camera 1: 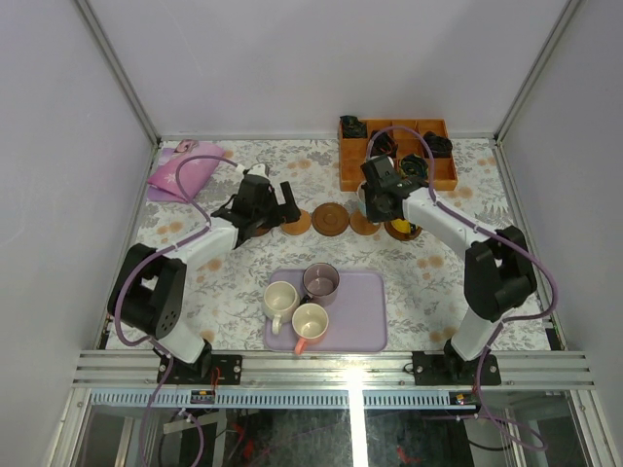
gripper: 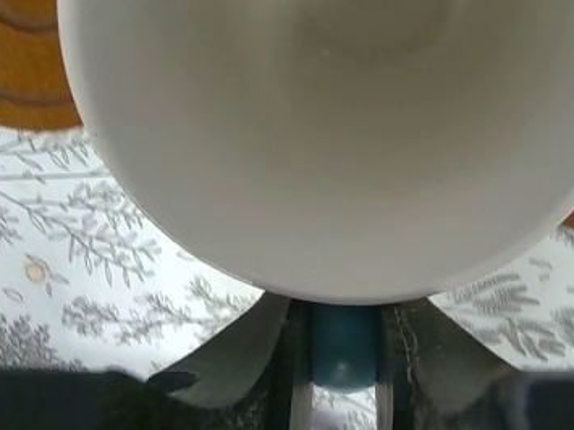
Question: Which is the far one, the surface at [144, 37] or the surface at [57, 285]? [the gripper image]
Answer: the surface at [57, 285]

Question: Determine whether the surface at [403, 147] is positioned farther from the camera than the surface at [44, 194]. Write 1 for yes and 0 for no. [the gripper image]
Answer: 0

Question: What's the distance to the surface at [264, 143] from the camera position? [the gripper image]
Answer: approx. 119 millimetres

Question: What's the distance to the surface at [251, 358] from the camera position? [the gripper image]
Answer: approx. 85 millimetres

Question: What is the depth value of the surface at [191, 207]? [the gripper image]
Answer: approx. 102 millimetres

